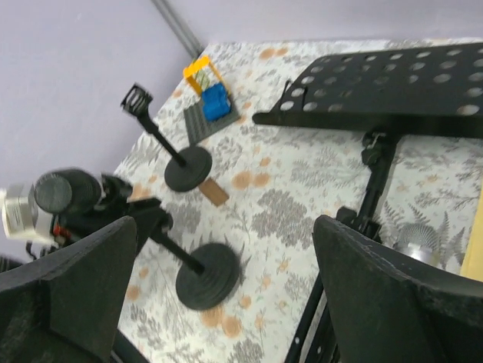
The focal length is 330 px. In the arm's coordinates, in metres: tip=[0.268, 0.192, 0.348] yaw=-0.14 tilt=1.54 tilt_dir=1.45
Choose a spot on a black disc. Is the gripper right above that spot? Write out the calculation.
Black disc: pixel (203, 289)
Spot straight below the gripper: (368, 352)
Gap right in the image ≈ -0.216 m
Gap up in the image ≈ 0.104 m
Image right, in the arm's axes = (cos(yaw), sin(yaw)) = (cos(-0.14), sin(-0.14)) = (0.990, -0.140)
Image up, in the arm's axes = (-sin(yaw), cos(yaw)) = (0.140, 0.990)
Move = gap right · image right + gap up · image up = -0.216 · (0.990, -0.140) + 0.104 · (0.140, 0.990) = (-0.199, 0.133) m
Goal = tip + move = (0.268, 0.192) + (-0.199, 0.133) = (0.069, 0.325) m
Length of the move = √((-0.199)² + 0.133²) = 0.239 m
Lined up (within 0.02 m)? 0.239 ≥ 0.02, so no
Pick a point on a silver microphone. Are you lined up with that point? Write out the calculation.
Silver microphone: pixel (418, 240)
Spot straight below the gripper: (368, 352)
Gap right in the image ≈ 0.088 m
Gap up in the image ≈ 0.100 m
Image right, in the arm's axes = (cos(yaw), sin(yaw)) = (cos(-0.14), sin(-0.14)) = (0.990, -0.140)
Image up, in the arm's axes = (-sin(yaw), cos(yaw)) = (0.140, 0.990)
Move = gap right · image right + gap up · image up = 0.088 · (0.990, -0.140) + 0.100 · (0.140, 0.990) = (0.101, 0.087) m
Goal = tip + move = (0.268, 0.192) + (0.101, 0.087) = (0.369, 0.279) m
Length of the move = √(0.101² + 0.087²) = 0.133 m
Lined up (within 0.02 m)? 0.133 ≥ 0.02, so no
